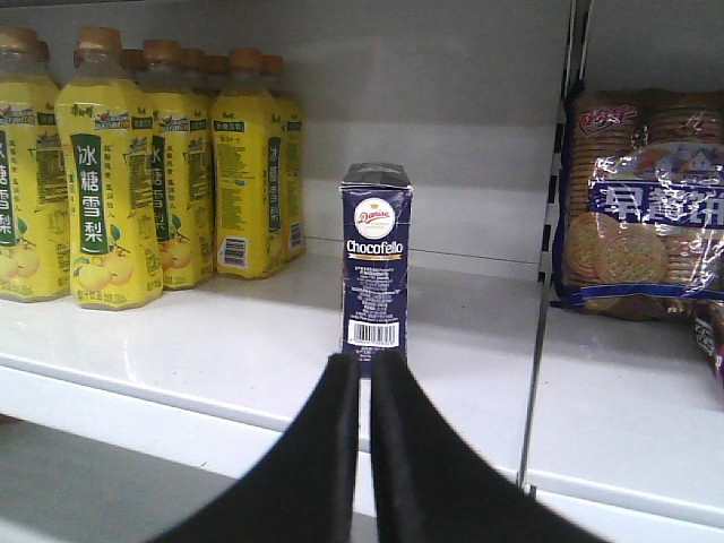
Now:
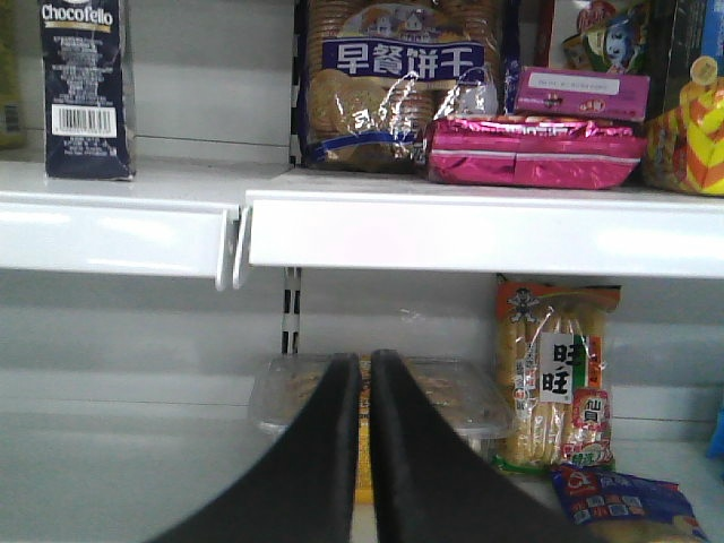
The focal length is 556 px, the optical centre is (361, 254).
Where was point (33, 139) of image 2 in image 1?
[310, 248]
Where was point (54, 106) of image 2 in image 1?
[351, 321]
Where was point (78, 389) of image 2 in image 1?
hidden
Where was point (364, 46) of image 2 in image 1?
[638, 191]
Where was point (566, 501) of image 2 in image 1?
out of view
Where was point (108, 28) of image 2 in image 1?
[398, 256]
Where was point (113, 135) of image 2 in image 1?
[396, 344]
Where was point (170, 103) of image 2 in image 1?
[425, 219]
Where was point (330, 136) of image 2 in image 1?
[592, 282]
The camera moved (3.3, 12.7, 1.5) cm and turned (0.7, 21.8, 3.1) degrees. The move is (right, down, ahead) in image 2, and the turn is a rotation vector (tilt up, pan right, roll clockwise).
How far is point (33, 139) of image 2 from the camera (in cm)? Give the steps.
In image 1: (310, 248)
Lens distortion: small
Without the rotation = (310, 248) rotated by (-0.7, -21.8, -3.1) degrees = (77, 264)
Parallax in y = 264 - 139 = 125 px
Pixels from centre = 264 - 254 = 10 px
Depth = (focal length * move down - pixels from centre * move ahead) / parallax = (556 * 12.7 - 10 * 1.5) / 125 = (7061.2 - 15) / 125 = 7046.2 / 125 = 56.4 cm
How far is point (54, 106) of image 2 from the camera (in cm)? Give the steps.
In image 1: (351, 321)
Lens distortion: small
Without the rotation = (351, 321) rotated by (-0.7, -21.8, -3.1) degrees = (131, 340)
Parallax in y = 340 - 106 = 234 px
Pixels from centre = 340 - 254 = 86 px
Depth = (focal length * move down - pixels from centre * move ahead) / parallax = (556 * 12.7 - 86 * 1.5) / 234 = (7061.2 - 129) / 234 = 6932.2 / 234 = 29.6 cm
